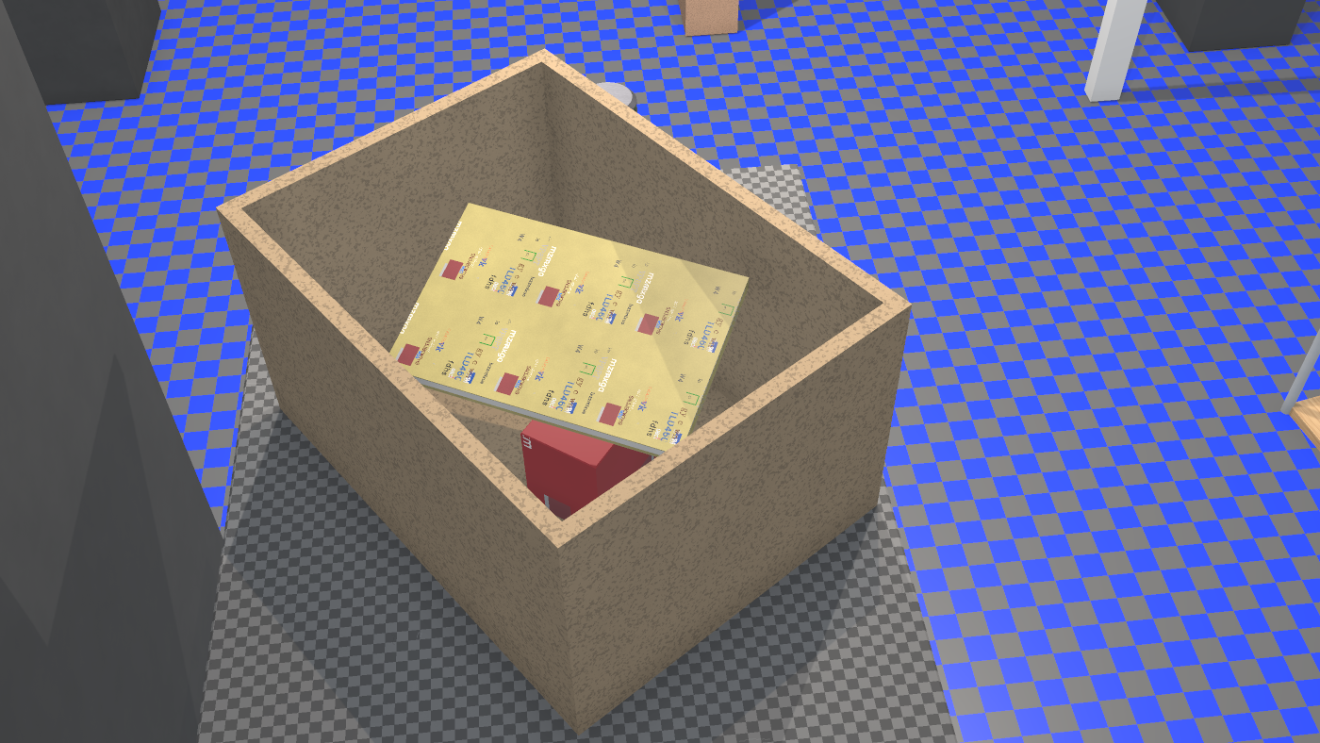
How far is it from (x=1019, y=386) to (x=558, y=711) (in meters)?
1.558

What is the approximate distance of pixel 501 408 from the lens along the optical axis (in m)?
0.967

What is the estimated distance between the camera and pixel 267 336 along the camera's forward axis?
1.064m

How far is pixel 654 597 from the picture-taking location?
905 millimetres

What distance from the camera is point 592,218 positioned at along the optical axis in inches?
46.39

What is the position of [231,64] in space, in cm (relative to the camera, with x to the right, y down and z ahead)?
(-93.7, -67.1, 300.7)

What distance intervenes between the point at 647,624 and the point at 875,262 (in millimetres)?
1723

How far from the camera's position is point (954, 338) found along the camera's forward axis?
7.928 ft

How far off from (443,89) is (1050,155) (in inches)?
50.04

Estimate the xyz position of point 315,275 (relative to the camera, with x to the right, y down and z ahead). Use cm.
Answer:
(-27.0, -7.5, 107.7)

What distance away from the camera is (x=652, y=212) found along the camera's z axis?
109.4cm

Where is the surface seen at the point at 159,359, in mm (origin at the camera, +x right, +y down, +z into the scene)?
(-874, -21, 2401)

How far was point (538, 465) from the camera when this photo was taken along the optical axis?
1033 mm

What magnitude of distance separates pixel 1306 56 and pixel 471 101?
2.501m

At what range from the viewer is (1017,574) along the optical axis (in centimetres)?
207.8

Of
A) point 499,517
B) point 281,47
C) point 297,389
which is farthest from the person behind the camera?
point 281,47

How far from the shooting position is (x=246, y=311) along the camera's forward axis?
248.1 centimetres

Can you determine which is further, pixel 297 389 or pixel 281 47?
pixel 281 47

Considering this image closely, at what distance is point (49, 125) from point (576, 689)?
2.444ft

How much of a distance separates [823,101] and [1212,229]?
0.816m

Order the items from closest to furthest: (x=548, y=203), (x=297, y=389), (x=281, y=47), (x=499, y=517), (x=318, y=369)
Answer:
1. (x=499, y=517)
2. (x=318, y=369)
3. (x=297, y=389)
4. (x=548, y=203)
5. (x=281, y=47)

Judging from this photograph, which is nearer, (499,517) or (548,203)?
(499,517)

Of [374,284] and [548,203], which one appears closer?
[374,284]
